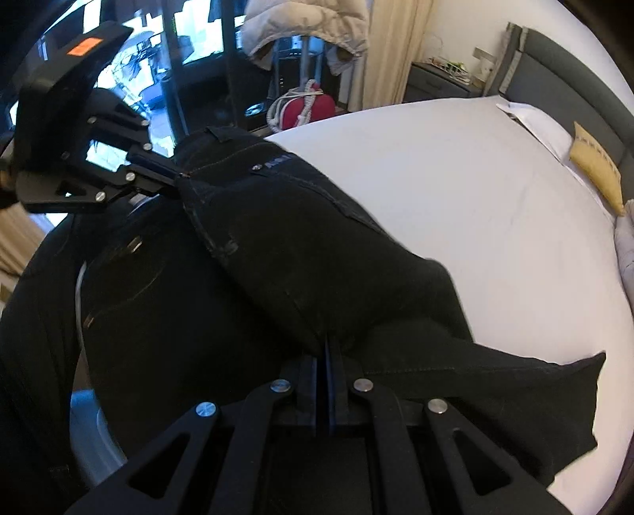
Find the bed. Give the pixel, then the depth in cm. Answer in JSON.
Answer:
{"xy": [475, 197], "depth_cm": 31.5}

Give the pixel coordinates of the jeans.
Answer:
(297, 237)

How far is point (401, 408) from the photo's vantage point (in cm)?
7.1

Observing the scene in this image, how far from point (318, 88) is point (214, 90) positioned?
0.54m

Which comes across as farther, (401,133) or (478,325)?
(401,133)

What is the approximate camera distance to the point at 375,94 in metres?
1.29

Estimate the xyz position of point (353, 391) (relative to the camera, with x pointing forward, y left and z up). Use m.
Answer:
(0.077, -0.012, -0.040)

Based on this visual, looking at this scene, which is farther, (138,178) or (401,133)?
(401,133)

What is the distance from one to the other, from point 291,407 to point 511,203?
46.8cm

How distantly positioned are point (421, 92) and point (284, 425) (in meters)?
1.89

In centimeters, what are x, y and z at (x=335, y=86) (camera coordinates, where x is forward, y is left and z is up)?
(130.2, -11.4, 125.4)

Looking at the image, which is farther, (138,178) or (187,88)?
(187,88)

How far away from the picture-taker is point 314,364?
0.10m

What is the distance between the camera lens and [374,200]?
28.6 centimetres

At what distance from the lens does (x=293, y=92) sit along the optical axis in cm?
92.5

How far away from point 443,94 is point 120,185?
175.9cm

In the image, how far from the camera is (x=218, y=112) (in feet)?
3.49

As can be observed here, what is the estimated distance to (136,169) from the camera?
0.441ft

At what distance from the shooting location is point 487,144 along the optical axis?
1.422ft
